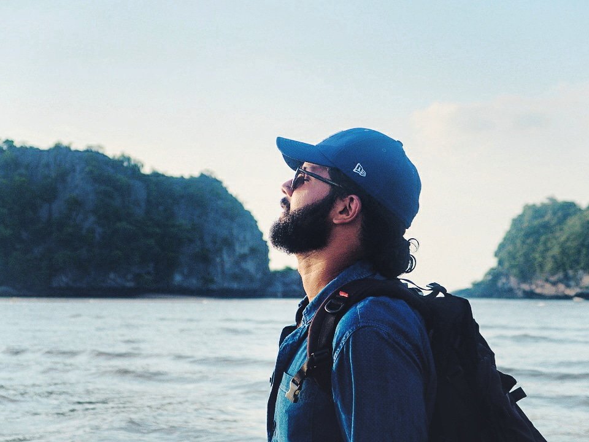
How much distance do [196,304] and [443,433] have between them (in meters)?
78.8

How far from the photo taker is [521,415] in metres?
1.57

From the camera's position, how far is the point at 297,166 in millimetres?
1980

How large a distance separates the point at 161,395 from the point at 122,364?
3.94 metres

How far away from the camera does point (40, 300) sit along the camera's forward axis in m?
76.6

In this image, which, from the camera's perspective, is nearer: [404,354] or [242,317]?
[404,354]

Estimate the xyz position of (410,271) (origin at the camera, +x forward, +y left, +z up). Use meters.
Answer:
(1.95, -0.37, -0.16)

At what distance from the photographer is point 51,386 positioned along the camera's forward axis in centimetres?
994

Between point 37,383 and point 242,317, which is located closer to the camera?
point 37,383

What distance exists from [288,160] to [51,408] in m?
7.37

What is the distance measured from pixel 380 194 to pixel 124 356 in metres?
14.0

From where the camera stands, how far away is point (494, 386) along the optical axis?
1.53 metres

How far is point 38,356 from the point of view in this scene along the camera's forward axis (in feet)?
45.8

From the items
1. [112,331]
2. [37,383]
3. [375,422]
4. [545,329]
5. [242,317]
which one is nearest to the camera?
[375,422]

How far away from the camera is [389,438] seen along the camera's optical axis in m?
1.38

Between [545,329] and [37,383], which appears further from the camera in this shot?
[545,329]

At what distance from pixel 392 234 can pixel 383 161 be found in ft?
0.72

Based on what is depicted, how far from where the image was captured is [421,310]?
1567 mm

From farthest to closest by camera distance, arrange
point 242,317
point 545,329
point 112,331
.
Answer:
point 242,317, point 545,329, point 112,331

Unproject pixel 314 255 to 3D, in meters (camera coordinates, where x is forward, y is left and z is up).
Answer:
(1.89, -0.06, -0.10)

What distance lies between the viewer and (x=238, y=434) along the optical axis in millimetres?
7040

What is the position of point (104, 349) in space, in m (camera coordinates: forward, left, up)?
(16.06, 4.96, -3.36)

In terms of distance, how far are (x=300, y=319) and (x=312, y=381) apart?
40cm
